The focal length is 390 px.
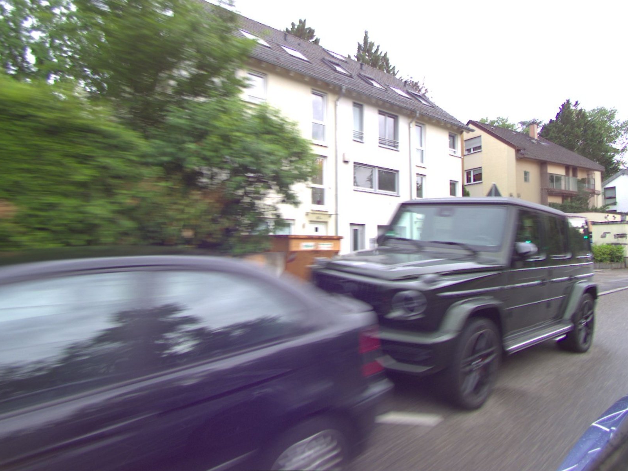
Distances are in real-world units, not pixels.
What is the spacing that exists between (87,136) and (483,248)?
5.29 m

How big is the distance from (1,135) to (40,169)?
0.55 metres

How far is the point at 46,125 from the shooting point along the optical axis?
195 inches

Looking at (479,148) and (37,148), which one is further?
(479,148)

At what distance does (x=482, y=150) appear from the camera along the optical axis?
33.6 meters

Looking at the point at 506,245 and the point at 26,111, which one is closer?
the point at 506,245

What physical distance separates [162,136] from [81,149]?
2305 mm

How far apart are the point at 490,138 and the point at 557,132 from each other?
142 feet

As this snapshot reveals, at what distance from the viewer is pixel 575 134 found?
65472 millimetres

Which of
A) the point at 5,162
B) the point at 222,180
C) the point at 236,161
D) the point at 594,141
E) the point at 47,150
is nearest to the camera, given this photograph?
the point at 5,162

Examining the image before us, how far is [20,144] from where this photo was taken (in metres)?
4.74

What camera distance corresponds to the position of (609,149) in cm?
6600

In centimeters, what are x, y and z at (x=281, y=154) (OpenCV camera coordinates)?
(-61, -145, 715)

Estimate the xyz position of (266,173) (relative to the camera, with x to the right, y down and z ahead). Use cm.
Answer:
(-90, -113, 729)

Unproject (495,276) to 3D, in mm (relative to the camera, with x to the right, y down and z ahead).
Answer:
(1699, 373, 3779)

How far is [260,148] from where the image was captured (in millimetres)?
6697

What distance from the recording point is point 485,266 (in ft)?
12.5

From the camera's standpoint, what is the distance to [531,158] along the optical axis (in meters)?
31.2

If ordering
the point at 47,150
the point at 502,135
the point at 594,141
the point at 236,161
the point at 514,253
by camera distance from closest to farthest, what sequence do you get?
the point at 514,253
the point at 47,150
the point at 236,161
the point at 502,135
the point at 594,141

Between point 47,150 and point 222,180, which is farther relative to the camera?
point 222,180

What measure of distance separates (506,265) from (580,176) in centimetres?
3735

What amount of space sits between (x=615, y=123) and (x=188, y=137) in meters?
92.7

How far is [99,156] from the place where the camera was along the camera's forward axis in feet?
17.6
